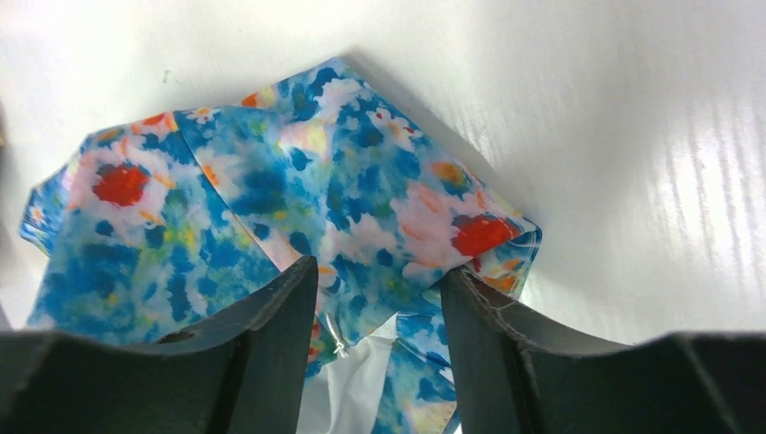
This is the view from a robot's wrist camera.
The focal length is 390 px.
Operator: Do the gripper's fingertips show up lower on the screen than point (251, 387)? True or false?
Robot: false
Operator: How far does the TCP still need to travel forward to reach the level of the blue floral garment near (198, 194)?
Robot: 42mm
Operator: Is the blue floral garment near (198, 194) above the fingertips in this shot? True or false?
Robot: true
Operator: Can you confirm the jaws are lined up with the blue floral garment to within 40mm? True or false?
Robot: false
